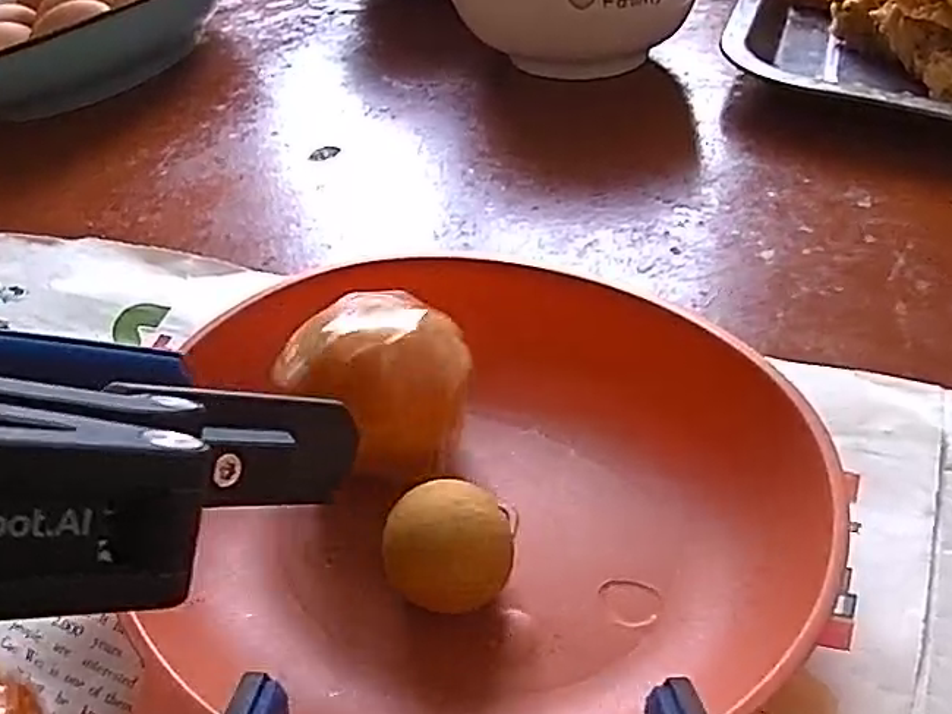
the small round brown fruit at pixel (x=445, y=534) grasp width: 25 millimetres.
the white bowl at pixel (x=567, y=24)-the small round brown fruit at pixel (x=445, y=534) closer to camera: The small round brown fruit.
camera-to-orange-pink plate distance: 194 millimetres.
